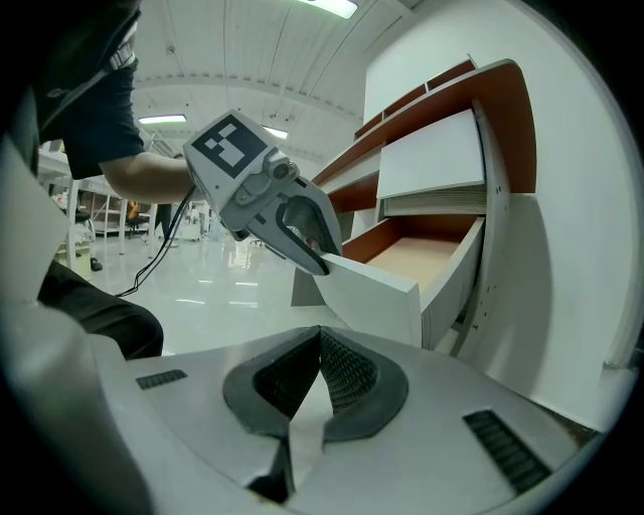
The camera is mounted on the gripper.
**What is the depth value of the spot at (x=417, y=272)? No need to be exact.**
21 centimeters

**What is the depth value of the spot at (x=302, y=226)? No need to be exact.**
20 centimeters

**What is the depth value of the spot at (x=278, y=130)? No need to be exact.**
239 centimeters

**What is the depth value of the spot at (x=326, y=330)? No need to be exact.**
10 centimeters

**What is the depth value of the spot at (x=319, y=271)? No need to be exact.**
16 centimeters

